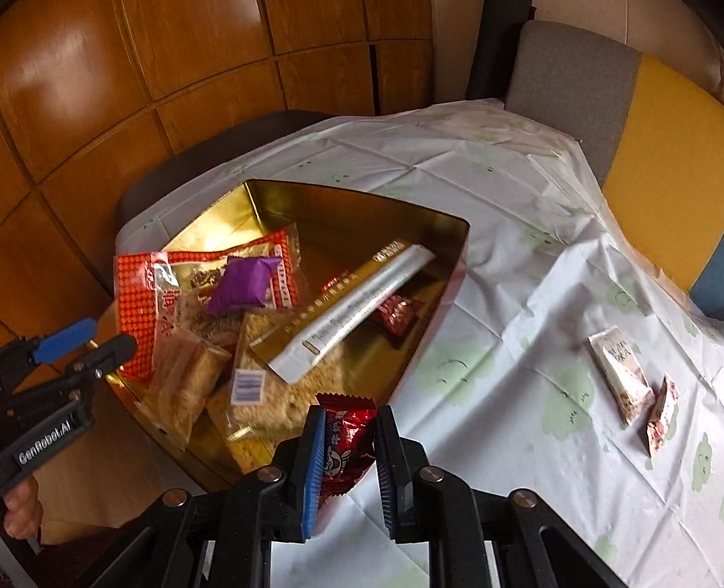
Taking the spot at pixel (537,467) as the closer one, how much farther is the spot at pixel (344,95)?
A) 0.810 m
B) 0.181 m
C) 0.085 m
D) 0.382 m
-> A
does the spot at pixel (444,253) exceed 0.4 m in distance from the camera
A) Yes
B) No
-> B
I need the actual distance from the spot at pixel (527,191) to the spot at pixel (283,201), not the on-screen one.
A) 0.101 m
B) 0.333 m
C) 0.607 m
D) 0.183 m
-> B
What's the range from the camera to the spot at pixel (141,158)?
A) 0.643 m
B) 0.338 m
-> A
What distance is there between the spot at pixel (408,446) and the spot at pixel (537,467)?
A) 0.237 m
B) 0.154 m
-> B
